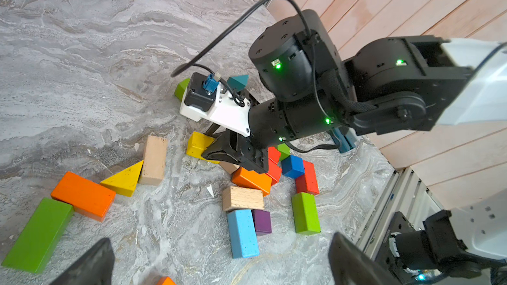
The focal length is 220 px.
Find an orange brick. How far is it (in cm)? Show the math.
Pixel: (91, 198)
Endpoints: (58, 184), (109, 207)
Span in the image = sqrt((109 - 58)^2 + (207 - 184)^2) = 56 px
Actual span ≈ 6.0 cm
Depth = focal length * actual span / span in the image = 220 * 6.0 / 56 = 23.6 cm
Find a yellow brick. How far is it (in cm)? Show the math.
Pixel: (121, 182)
Endpoints: (121, 171), (133, 193)
Span in the image = sqrt((133 - 121)^2 + (193 - 171)^2) = 25 px
Actual span ≈ 3.0 cm
Depth = focal length * actual span / span in the image = 220 * 3.0 / 25 = 26.4 cm
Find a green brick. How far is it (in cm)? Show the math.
Pixel: (28, 256)
Endpoints: (24, 227), (55, 247)
Span in the image = sqrt((55 - 24)^2 + (247 - 227)^2) = 37 px
Actual span ≈ 3.5 cm
Depth = focal length * actual span / span in the image = 220 * 3.5 / 37 = 20.8 cm
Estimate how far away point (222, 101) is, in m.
0.268
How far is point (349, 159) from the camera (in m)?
0.543
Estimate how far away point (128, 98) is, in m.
0.359
